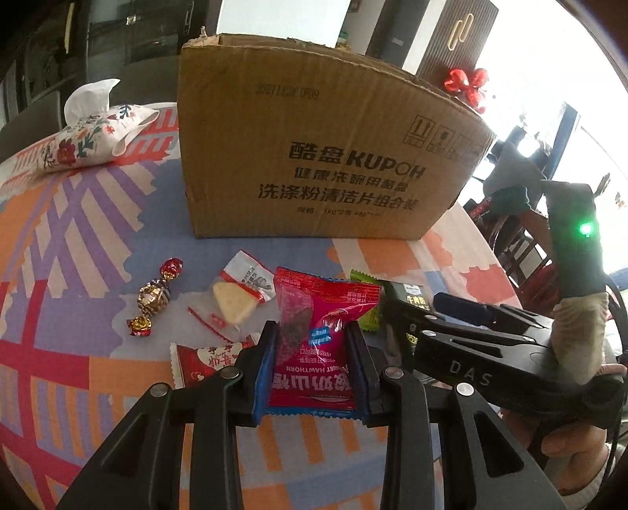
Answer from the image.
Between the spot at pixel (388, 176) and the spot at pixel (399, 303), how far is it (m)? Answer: 0.089
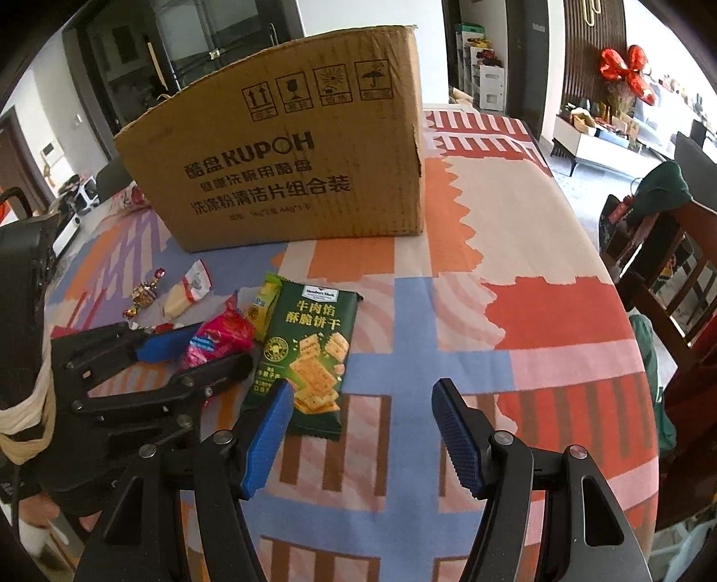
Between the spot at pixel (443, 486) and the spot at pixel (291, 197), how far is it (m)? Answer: 0.194
